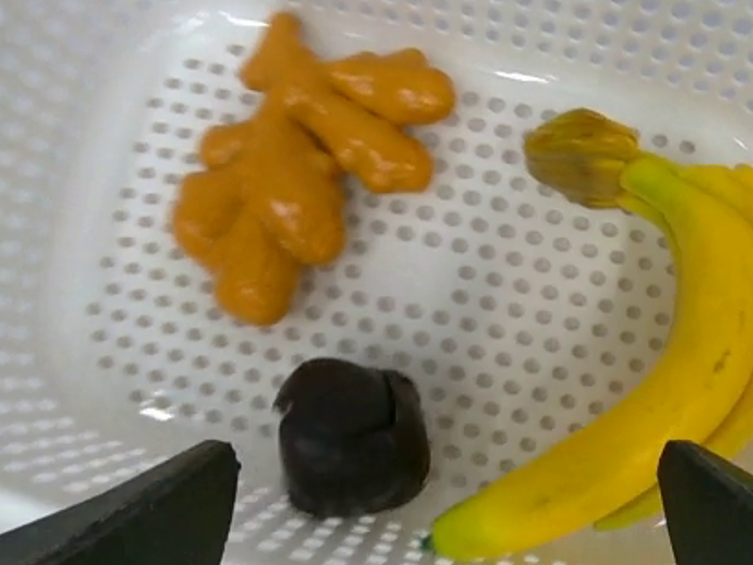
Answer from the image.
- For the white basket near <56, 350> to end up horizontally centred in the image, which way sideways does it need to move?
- right
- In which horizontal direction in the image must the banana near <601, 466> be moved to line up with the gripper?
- left
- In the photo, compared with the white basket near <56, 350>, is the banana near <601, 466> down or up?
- down
